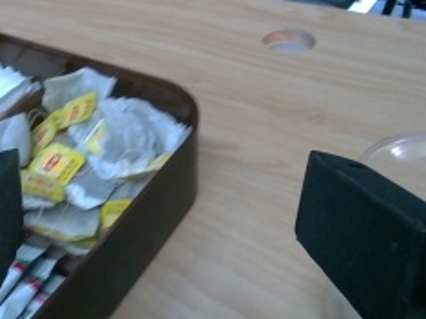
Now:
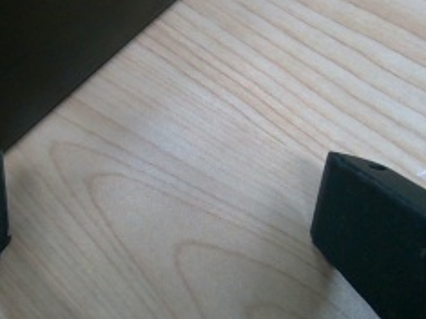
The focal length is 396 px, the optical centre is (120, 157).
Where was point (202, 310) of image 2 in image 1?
out of view
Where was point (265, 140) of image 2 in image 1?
out of view
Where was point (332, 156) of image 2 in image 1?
on the gripper
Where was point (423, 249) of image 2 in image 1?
on the gripper
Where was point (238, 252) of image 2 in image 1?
out of view
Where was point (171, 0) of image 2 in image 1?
out of view
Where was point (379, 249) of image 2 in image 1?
on the gripper
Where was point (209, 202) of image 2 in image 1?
out of view
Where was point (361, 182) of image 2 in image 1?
on the gripper
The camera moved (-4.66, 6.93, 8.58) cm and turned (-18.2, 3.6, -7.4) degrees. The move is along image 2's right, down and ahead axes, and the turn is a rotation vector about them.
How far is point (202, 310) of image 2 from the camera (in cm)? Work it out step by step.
Match in image 1: out of view, so can't triangulate
Depth: about 9.3 cm
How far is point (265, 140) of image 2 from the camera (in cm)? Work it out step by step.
Match in image 1: out of view, so can't triangulate
Depth: about 11.4 cm
